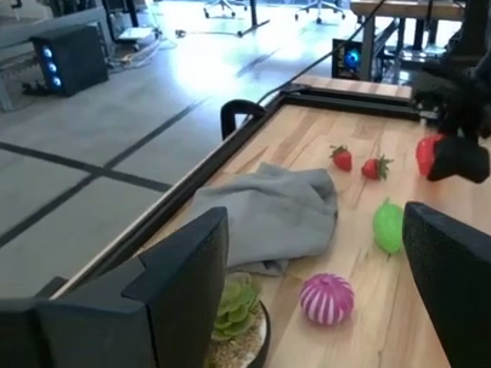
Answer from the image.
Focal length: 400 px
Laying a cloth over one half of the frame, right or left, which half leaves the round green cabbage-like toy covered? right
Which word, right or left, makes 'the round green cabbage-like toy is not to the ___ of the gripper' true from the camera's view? left
